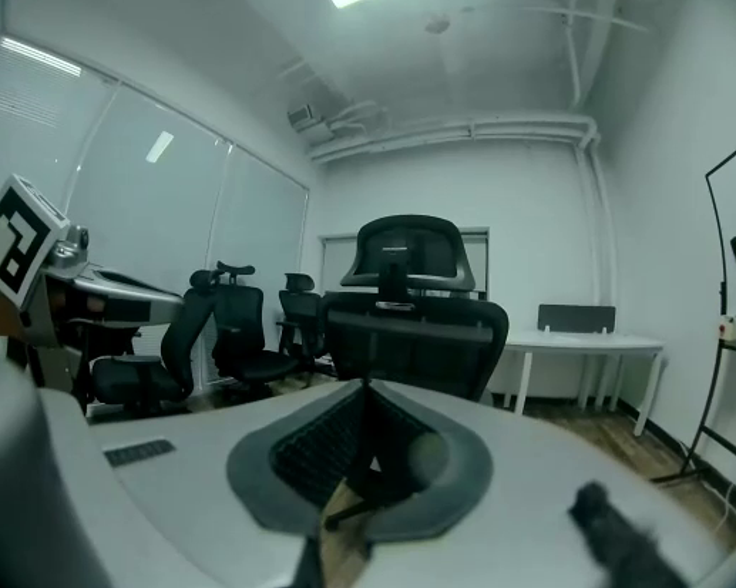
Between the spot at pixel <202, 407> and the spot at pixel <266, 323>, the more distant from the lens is the spot at pixel <266, 323>.
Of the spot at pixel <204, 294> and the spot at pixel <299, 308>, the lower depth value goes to the spot at pixel <204, 294>.
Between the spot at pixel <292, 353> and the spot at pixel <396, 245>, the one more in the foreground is the spot at pixel <396, 245>.
